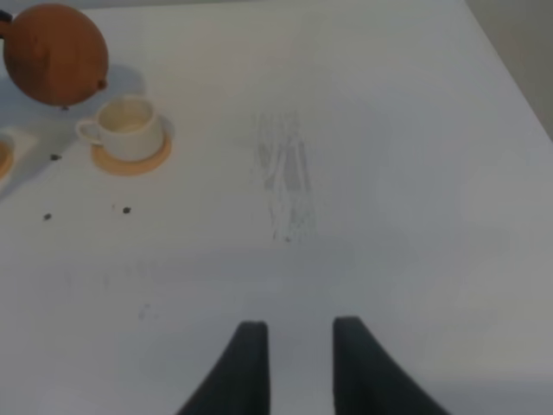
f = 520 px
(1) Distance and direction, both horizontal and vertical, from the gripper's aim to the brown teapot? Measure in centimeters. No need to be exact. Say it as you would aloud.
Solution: Left by seventeen centimetres; up by four centimetres.
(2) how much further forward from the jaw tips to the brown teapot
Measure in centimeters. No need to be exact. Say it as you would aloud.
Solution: Thirty-three centimetres.
